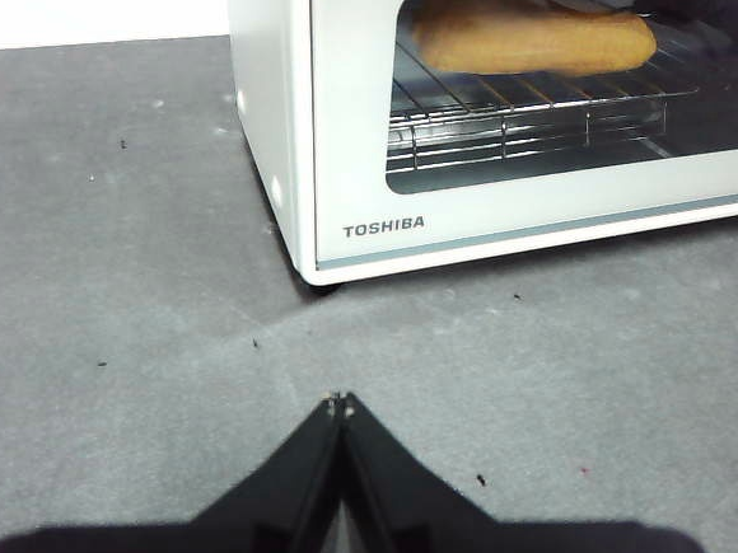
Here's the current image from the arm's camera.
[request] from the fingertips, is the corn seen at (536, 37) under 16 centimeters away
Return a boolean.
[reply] false
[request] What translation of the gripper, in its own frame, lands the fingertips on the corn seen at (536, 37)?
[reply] right by 9.5 centimeters, up by 9.0 centimeters, forward by 20.7 centimeters
